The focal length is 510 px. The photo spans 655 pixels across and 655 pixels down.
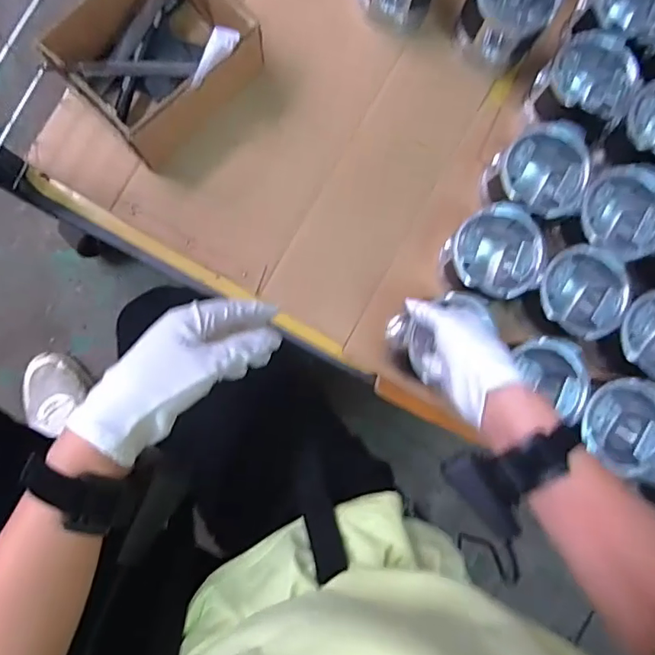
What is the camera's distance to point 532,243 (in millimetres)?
547

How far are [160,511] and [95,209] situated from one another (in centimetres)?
41.2

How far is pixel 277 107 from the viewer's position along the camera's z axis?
0.625 metres

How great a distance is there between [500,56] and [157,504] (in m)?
0.607

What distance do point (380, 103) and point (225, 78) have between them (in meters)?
0.194

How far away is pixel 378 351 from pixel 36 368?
498 mm

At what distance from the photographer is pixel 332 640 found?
25.0 centimetres

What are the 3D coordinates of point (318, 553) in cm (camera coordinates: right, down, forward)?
(-0.8, 18.9, 42.7)

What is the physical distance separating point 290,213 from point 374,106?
173 millimetres

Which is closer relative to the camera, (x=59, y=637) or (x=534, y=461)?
(x=59, y=637)

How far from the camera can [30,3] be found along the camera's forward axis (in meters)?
0.507

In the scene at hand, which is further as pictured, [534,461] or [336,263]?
[336,263]

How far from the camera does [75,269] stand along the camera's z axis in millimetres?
783

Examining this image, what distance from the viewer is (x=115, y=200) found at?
62.1 cm

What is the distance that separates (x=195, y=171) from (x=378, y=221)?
0.234m

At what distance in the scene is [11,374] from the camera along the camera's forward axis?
30.15 inches

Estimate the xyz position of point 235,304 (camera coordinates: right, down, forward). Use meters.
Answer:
(-0.071, -0.018, 0.384)

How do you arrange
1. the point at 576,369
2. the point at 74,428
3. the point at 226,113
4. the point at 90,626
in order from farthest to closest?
the point at 226,113, the point at 576,369, the point at 90,626, the point at 74,428

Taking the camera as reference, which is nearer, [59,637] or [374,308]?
[59,637]

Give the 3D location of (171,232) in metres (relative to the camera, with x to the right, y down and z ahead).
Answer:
(-0.192, -0.117, 0.619)

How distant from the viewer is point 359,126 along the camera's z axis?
63.7 cm

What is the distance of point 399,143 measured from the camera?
631 millimetres

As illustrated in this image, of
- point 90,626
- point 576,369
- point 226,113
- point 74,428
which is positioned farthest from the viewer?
point 226,113
